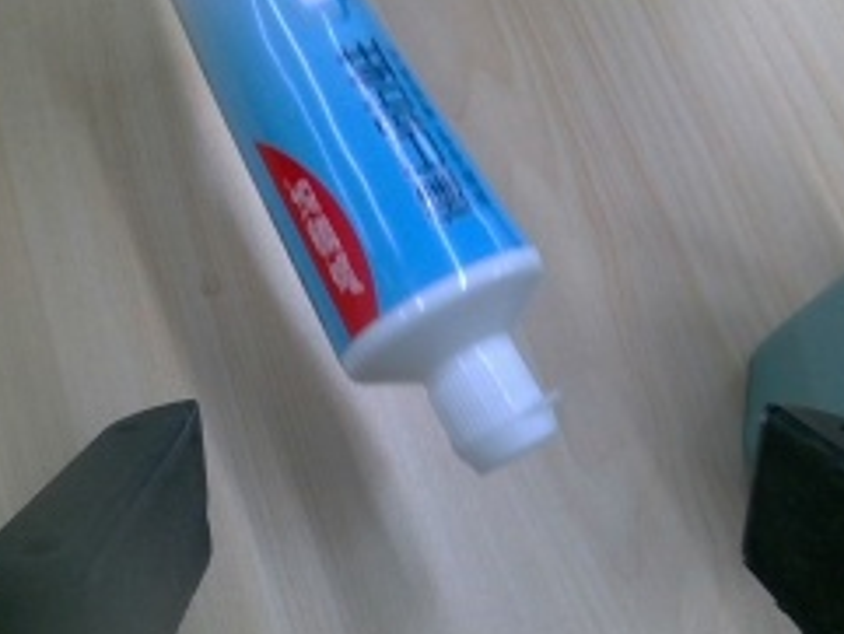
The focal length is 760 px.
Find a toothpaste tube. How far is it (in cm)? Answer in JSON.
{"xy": [411, 253], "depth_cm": 11.1}
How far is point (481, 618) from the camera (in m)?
0.194
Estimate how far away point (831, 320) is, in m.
0.190
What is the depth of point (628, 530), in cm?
20.7
